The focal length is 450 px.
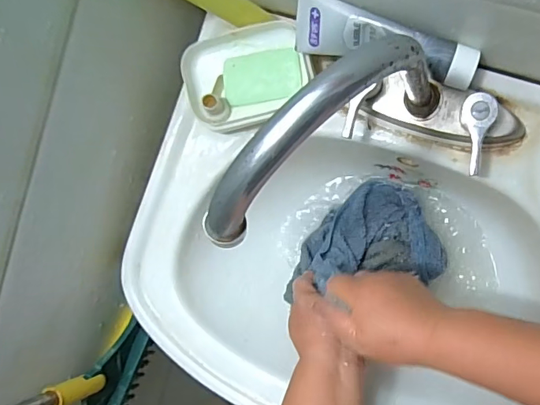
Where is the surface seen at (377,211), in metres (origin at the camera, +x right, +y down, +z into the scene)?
(0.123, 0.011, 0.489)

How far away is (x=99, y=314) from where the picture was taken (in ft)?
1.699

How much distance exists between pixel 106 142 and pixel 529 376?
410 millimetres

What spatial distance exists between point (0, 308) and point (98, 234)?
10.4cm

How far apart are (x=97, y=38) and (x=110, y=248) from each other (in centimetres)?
20.1

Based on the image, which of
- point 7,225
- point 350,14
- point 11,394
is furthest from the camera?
point 11,394

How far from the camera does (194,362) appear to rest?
475 millimetres

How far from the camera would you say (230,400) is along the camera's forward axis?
1.504ft

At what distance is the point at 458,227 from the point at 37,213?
39.7cm

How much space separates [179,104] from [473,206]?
32.3cm

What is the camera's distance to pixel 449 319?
1.044 ft

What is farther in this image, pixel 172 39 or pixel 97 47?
pixel 172 39

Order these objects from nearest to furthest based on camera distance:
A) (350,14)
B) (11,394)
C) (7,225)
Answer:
(350,14) → (7,225) → (11,394)

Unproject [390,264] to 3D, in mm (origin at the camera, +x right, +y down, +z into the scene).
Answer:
(137, 71, 484)

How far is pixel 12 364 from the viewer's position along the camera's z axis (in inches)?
17.38

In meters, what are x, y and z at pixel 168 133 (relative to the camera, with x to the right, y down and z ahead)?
(-0.093, -0.065, 0.485)

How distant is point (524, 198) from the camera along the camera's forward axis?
0.372 m

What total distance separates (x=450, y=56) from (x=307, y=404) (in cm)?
29.9

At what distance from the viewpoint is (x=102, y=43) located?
42.1cm

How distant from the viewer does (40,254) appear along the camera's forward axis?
43.4cm

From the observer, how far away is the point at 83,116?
1.417 feet

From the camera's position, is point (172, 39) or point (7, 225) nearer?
point (7, 225)

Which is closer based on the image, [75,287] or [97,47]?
[97,47]
